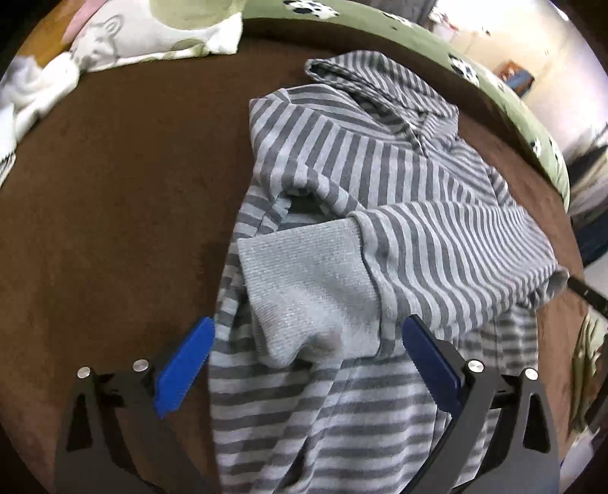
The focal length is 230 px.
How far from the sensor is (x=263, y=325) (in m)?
0.126

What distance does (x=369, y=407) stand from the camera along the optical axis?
0.427 ft

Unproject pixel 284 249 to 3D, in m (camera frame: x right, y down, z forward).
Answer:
(-0.013, -0.001, 0.141)

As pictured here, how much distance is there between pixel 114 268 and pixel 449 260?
275 millimetres

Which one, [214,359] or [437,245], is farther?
[437,245]

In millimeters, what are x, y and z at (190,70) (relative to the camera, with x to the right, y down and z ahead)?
(-194, -304, 267)

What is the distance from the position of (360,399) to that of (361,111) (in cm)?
31.7

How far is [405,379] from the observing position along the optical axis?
0.454 feet

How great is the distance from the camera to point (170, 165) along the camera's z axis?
0.186 m

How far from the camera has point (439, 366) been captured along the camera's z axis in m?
0.071

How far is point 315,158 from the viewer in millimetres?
214

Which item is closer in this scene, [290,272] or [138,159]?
[290,272]

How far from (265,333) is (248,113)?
0.792 ft

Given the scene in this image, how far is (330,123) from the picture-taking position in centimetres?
23.4

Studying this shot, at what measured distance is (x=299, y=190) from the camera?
175mm

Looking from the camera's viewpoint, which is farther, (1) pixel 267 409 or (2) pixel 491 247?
(2) pixel 491 247

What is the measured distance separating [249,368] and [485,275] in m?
0.222

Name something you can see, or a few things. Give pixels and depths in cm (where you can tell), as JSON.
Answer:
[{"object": "striped hoodie", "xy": [380, 182], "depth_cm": 21.4}, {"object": "hood", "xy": [380, 87], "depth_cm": 29.9}, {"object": "pillow", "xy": [159, 34]}]
